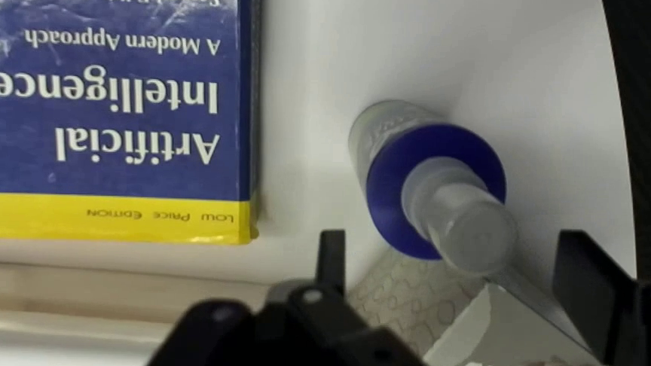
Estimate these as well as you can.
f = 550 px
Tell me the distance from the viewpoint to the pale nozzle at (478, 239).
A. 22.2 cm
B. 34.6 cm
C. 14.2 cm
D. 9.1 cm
C.
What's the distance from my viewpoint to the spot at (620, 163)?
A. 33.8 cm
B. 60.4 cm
A.
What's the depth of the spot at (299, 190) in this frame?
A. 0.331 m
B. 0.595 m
A.
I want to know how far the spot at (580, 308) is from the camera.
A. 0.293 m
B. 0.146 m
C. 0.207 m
B.
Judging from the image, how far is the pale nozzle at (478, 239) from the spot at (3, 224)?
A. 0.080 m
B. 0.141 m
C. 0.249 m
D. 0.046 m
C.
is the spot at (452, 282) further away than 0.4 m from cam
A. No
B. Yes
A.
